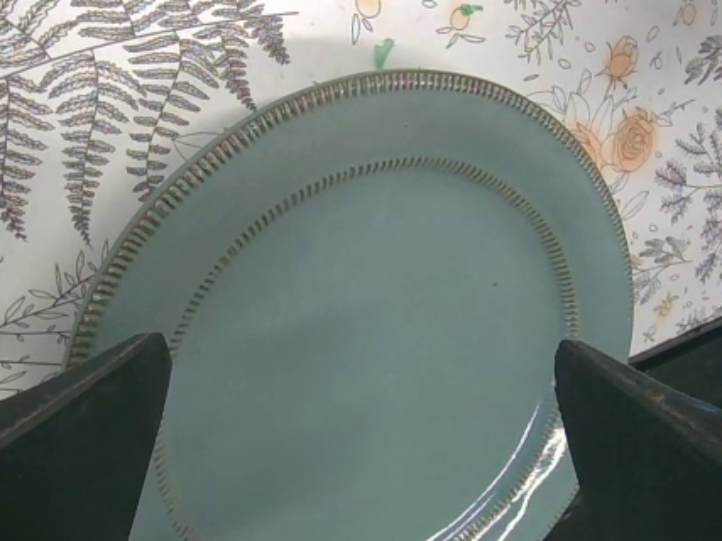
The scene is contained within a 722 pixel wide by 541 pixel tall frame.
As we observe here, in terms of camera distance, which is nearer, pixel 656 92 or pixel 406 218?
pixel 406 218

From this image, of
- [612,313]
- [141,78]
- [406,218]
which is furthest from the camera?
[612,313]

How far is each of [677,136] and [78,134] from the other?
0.272 meters

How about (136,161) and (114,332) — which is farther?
(136,161)

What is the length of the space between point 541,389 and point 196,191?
172mm

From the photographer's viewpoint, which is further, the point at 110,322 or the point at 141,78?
the point at 141,78

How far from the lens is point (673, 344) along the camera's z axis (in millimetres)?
364

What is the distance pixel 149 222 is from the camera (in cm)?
17.1

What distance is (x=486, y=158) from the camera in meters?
0.221

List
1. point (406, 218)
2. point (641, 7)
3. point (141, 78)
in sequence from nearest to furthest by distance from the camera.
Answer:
point (141, 78)
point (406, 218)
point (641, 7)

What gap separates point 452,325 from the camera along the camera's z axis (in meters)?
0.249

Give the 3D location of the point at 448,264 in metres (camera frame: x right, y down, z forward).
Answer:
(0.032, -0.002, 0.238)

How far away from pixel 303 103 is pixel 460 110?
5.4 centimetres

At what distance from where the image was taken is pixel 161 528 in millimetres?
201

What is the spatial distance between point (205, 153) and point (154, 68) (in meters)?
0.046

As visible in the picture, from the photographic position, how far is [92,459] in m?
0.110

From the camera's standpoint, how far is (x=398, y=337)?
0.239 meters

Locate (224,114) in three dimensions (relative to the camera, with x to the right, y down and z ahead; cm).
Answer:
(-4.4, -5.0, 21.4)

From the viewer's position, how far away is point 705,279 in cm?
36.5

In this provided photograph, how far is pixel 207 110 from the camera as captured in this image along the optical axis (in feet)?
0.693

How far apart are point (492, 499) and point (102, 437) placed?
20.3 centimetres

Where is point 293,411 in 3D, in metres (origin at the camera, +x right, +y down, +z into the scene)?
(-0.023, 0.048, 0.225)

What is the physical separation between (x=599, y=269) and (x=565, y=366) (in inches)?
5.10
